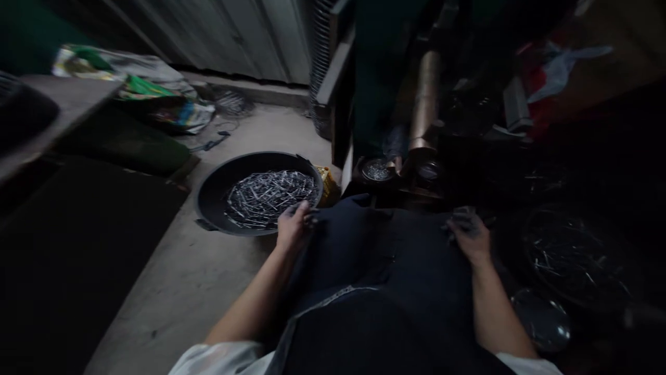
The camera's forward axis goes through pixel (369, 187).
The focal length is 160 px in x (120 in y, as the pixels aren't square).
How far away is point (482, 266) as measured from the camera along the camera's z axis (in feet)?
1.066

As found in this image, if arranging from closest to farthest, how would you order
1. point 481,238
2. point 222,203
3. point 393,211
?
point 481,238
point 393,211
point 222,203

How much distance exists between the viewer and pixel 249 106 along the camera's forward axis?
117.5 cm

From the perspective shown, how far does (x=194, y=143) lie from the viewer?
1104mm

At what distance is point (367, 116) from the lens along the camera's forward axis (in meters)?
0.570

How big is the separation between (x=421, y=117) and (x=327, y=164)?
0.957 metres

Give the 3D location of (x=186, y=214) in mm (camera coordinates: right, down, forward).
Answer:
(-1032, 204, 918)

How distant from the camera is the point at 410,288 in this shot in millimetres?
405

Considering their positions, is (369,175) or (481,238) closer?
(481,238)

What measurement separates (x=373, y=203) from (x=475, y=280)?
630 mm

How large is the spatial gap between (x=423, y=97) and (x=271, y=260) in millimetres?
463

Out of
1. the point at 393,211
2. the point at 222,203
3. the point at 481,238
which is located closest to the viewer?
the point at 481,238

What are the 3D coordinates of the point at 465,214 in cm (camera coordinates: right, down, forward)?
(23.0, 8.7, 38.9)

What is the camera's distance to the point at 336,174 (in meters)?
1.078

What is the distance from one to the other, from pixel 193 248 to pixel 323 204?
2.487 feet

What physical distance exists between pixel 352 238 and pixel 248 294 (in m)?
0.230

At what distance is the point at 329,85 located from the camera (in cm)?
31.5

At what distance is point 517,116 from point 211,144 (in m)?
1.508

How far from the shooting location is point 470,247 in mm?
339

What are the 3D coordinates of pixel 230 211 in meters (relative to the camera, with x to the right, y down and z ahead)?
(-0.595, 0.140, 0.697)

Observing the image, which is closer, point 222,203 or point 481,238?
point 481,238

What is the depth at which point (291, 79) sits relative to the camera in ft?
3.454

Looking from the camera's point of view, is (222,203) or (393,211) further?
(222,203)
